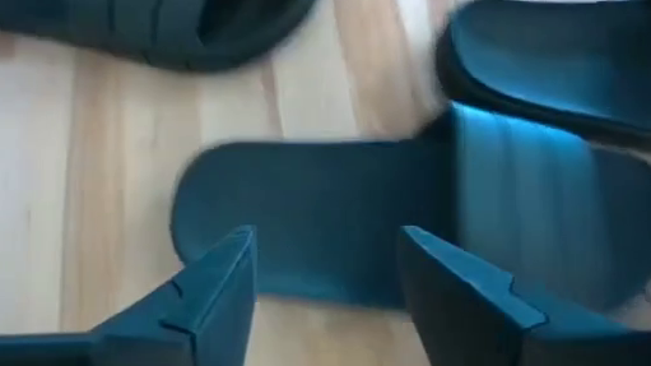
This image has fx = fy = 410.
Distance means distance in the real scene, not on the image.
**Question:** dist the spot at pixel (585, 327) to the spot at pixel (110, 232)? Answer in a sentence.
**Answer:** The actual distance between the spot at pixel (585, 327) and the spot at pixel (110, 232) is close to 21 centimetres.

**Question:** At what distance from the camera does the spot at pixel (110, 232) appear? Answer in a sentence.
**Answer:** The spot at pixel (110, 232) appears at a camera distance of 21 centimetres.

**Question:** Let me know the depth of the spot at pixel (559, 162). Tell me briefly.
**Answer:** The depth of the spot at pixel (559, 162) is 18 centimetres.

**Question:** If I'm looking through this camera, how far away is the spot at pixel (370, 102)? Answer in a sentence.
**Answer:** In this image, the depth of the spot at pixel (370, 102) is roughly 24 centimetres.

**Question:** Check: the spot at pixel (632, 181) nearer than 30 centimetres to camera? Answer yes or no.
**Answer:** yes

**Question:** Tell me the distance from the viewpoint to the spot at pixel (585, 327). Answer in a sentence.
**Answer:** The spot at pixel (585, 327) lies at roughly 6 centimetres from the camera.

